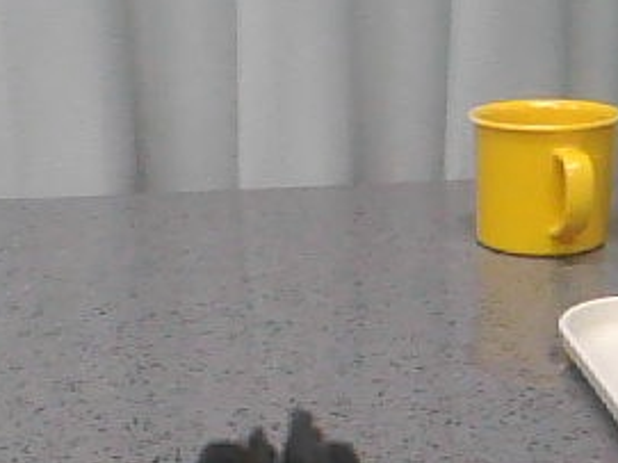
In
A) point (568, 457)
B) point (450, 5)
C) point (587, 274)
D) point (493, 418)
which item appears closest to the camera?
point (568, 457)

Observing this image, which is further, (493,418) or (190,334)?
(190,334)

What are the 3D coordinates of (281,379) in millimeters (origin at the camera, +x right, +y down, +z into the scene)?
(-10, 56, 423)

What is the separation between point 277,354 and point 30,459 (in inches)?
4.59

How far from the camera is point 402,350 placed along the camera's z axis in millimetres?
449

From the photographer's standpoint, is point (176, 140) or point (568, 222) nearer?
point (568, 222)

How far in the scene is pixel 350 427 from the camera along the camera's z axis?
0.382 meters

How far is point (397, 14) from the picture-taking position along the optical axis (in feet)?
2.321

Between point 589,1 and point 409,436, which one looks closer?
point 409,436

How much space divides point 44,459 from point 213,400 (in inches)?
2.69

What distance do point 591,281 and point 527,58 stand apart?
0.760 feet

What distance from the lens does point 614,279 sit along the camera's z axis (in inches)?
20.66

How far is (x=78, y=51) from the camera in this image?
2.273ft

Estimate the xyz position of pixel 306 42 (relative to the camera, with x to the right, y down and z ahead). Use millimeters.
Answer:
(-2, -118, 700)

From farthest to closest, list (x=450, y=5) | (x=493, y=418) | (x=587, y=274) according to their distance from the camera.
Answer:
(x=450, y=5) > (x=587, y=274) > (x=493, y=418)

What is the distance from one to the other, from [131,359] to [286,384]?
0.070m

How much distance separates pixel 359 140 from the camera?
729 mm

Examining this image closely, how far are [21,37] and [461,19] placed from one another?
0.272 metres

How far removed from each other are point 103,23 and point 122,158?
0.277 feet

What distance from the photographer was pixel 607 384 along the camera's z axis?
38.2 cm

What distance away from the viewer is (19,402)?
0.412 metres

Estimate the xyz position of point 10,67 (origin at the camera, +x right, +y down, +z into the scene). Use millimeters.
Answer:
(-185, -101, 693)

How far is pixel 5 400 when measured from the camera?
1.362ft
